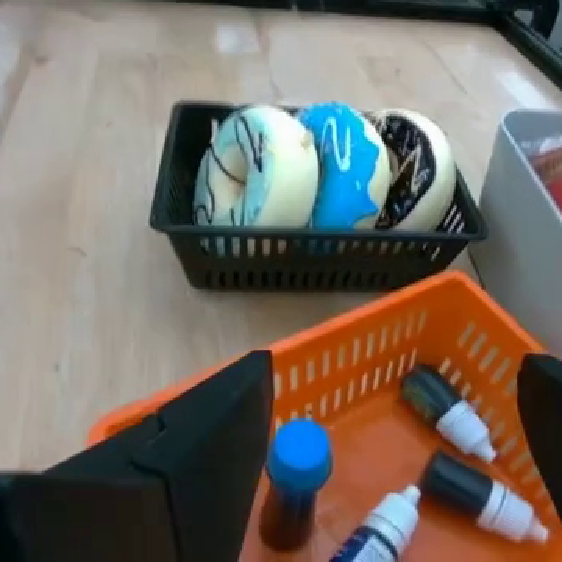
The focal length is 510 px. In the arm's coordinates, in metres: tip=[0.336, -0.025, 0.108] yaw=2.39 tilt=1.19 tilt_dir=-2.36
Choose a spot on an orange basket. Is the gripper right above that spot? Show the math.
Orange basket: pixel (437, 325)
Where the gripper would land: (347, 533)
Gap right in the image ≈ 0.035 m
Gap up in the image ≈ 0.078 m
Image right, in the arm's axes = (cos(yaw), sin(yaw)) = (cos(2.39), sin(2.39)) = (-0.731, 0.683)
Image up, in the arm's axes = (-sin(yaw), cos(yaw)) = (-0.683, -0.731)
Move = gap right × image right + gap up × image up = 0.035 × (-0.731, 0.683) + 0.078 × (-0.683, -0.731) = (-0.079, -0.033) m
Goal = tip + move = (0.336, -0.025) + (-0.079, -0.033) = (0.257, -0.058) m
Length of the move = √((-0.079)² + (-0.033)²) = 0.086 m
Lined up (within 0.02 m)? 0.086 ≥ 0.02, so no
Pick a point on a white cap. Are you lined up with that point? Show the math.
White cap: pixel (392, 517)
Where the gripper would land: (347, 533)
Gap right in the image ≈ 0.016 m
Gap up in the image ≈ 0.005 m
Image right, in the arm's axes = (cos(yaw), sin(yaw)) = (cos(2.39), sin(2.39)) = (-0.731, 0.683)
Image up, in the arm's axes = (-sin(yaw), cos(yaw)) = (-0.683, -0.731)
Move = gap right × image right + gap up × image up = 0.016 × (-0.731, 0.683) + 0.005 × (-0.683, -0.731) = (-0.015, 0.007) m
Goal = tip + move = (0.336, -0.025) + (-0.015, 0.007) = (0.321, -0.018) m
Length of the move = √((-0.015)² + 0.007²) = 0.017 m
Lined up (within 0.02 m)? 0.017 < 0.02, so yes
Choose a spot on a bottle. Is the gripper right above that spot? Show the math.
Bottle: pixel (430, 395)
Where the gripper would land: (347, 533)
Gap right in the image ≈ 0.034 m
Gap up in the image ≈ 0.057 m
Image right, in the arm's axes = (cos(yaw), sin(yaw)) = (cos(2.39), sin(2.39)) = (-0.731, 0.683)
Image up, in the arm's axes = (-sin(yaw), cos(yaw)) = (-0.683, -0.731)
Move = gap right × image right + gap up × image up = 0.034 × (-0.731, 0.683) + 0.057 × (-0.683, -0.731) = (-0.064, -0.018) m
Goal = tip + move = (0.336, -0.025) + (-0.064, -0.018) = (0.272, -0.043) m
Length of the move = √((-0.064)² + (-0.018)²) = 0.066 m
Lined up (within 0.02 m)? 0.066 ≥ 0.02, so no
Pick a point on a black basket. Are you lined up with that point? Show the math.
Black basket: pixel (236, 258)
Where the gripper would land: (347, 533)
Gap right in the image ≈ -0.053 m
Gap up in the image ≈ 0.108 m
Image right, in the arm's axes = (cos(yaw), sin(yaw)) = (cos(2.39), sin(2.39)) = (-0.731, 0.683)
Image up, in the arm's axes = (-sin(yaw), cos(yaw)) = (-0.683, -0.731)
Move = gap right × image right + gap up × image up = -0.053 × (-0.731, 0.683) + 0.108 × (-0.683, -0.731) = (-0.035, -0.115) m
Goal = tip + move = (0.336, -0.025) + (-0.035, -0.115) = (0.301, -0.140) m
Length of the move = √((-0.035)² + (-0.115)²) = 0.120 m
Lined up (within 0.02 m)? 0.120 ≥ 0.02, so no
